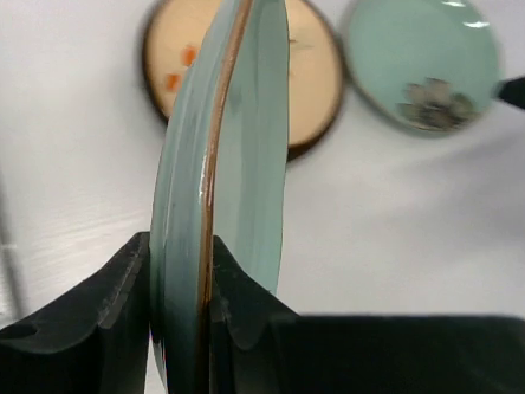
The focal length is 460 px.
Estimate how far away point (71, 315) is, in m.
0.081
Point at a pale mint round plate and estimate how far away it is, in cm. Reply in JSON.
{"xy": [420, 46], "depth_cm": 55.6}
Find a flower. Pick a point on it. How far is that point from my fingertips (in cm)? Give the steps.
Where the fingertips would meet: at (179, 242), depth: about 14.9 cm
Flower: at (433, 110), depth: about 52.9 cm
Forward = object depth - fingertip depth = 52.9 - 14.9 = 38.0 cm
Right of the fingertips: about 27.9 cm
Down from the fingertips: about -10.8 cm
Straight-line distance = sqrt(forward^2 + right^2 + down^2) = sqrt(38.0^2 + 27.9^2 + (-10.8)^2) = 48.4 cm
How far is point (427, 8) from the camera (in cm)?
57.1
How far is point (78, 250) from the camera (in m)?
0.432
